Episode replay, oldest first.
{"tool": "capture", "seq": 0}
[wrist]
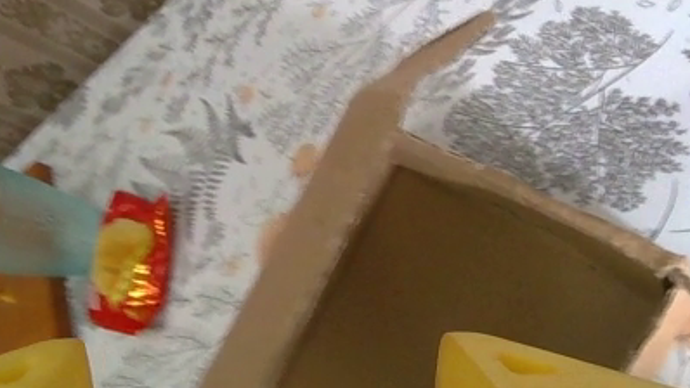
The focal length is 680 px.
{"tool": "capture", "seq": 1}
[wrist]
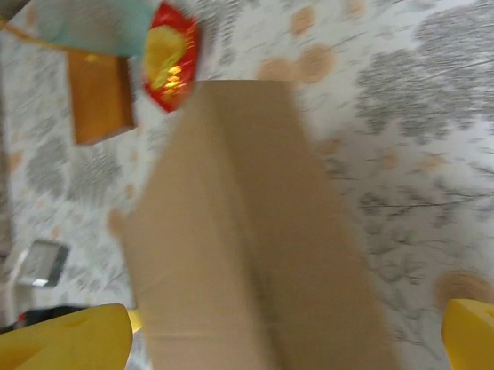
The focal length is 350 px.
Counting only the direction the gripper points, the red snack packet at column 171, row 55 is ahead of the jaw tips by 0.301 m.
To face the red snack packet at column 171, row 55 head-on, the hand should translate 0.111 m to the left and 0.044 m up.
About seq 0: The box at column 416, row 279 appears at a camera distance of 0.351 m.
